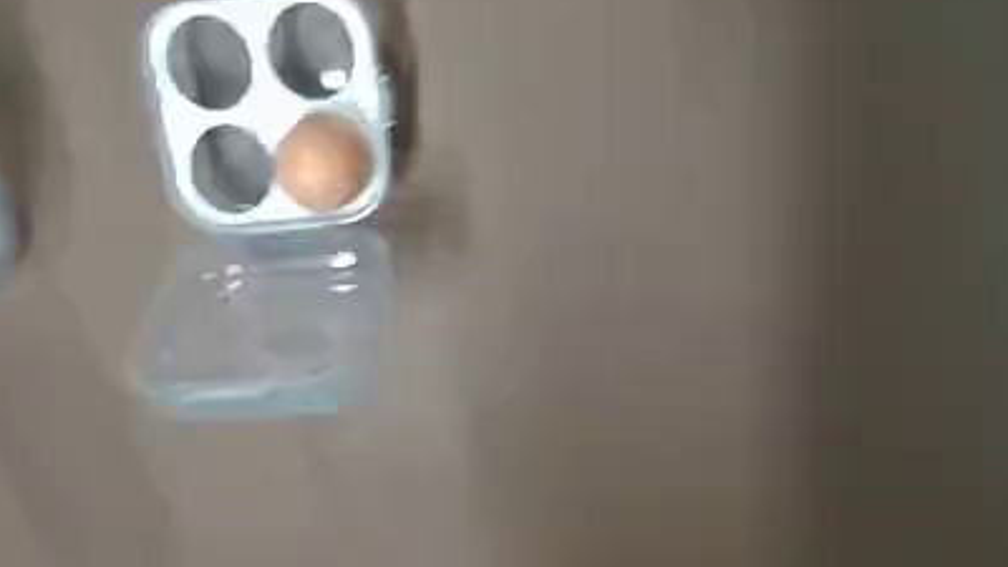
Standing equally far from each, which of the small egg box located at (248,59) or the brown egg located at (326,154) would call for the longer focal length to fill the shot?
the brown egg

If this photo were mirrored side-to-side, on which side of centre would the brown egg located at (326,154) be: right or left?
right

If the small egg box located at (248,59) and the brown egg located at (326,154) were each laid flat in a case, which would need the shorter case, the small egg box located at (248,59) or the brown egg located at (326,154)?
the brown egg

